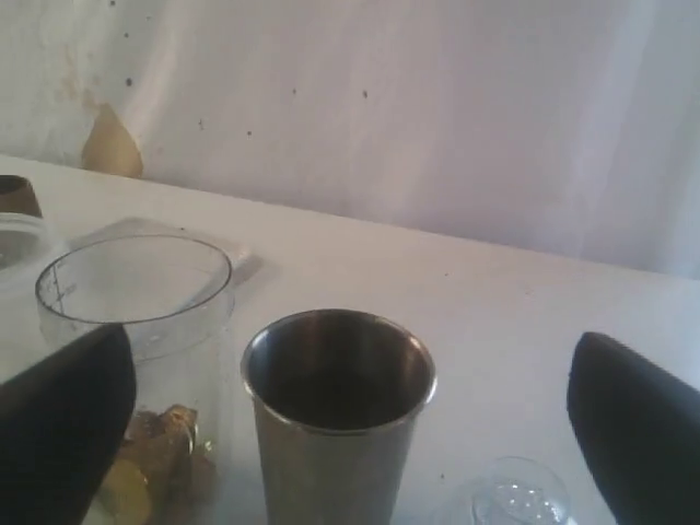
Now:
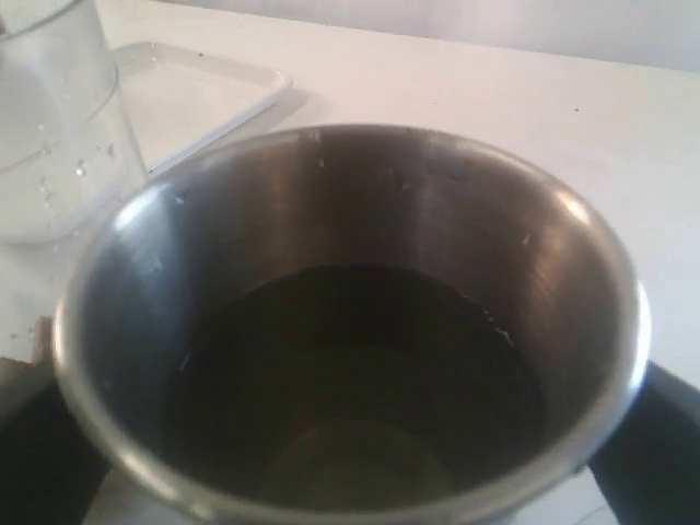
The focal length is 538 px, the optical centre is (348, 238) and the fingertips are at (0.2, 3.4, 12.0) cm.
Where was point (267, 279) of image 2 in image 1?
[304, 372]
